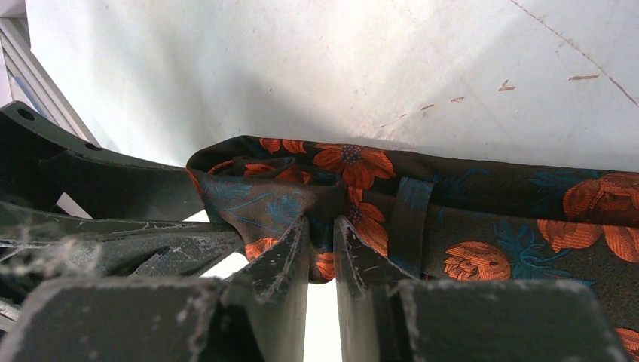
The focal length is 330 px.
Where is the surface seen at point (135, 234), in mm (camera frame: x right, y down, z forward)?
(-81, 23, 139)

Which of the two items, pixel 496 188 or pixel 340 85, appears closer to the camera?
pixel 496 188

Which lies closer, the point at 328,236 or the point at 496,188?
the point at 496,188

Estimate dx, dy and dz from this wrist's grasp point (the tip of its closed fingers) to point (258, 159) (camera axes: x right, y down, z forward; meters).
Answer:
(-0.031, -0.029, 0.015)

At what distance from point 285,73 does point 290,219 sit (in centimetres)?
7.0

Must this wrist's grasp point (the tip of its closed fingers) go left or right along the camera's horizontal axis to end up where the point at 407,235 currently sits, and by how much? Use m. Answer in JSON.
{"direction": "right", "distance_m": 0.033}

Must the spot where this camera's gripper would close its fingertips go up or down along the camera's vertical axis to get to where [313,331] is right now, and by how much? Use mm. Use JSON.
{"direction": "down", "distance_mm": 85}

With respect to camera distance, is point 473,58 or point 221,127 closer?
point 473,58

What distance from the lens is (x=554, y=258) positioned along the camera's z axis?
100 millimetres

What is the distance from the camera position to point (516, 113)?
0.105m

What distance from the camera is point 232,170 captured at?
0.165 m

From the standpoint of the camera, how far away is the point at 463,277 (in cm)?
11.7

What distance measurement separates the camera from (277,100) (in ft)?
0.539

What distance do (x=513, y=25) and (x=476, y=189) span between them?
53 millimetres

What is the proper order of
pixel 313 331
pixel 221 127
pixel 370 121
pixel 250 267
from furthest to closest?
pixel 313 331 > pixel 221 127 > pixel 370 121 > pixel 250 267

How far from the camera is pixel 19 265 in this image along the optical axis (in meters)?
0.120

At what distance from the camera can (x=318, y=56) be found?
0.464ft

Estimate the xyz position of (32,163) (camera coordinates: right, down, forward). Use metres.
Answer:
(-0.151, -0.009, 0.167)

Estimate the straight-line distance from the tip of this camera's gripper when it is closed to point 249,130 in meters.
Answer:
0.071

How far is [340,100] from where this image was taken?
0.468 feet

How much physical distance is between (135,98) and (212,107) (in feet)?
0.317

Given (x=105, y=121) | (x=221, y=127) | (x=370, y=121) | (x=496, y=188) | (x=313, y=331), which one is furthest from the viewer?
(x=105, y=121)

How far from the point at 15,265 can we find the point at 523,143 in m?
0.187

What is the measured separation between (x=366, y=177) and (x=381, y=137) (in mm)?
18

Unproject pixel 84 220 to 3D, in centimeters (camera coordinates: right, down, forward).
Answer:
(-10.0, 1.6, 13.5)

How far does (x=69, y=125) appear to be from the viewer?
361 mm

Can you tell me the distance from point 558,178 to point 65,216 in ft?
0.602
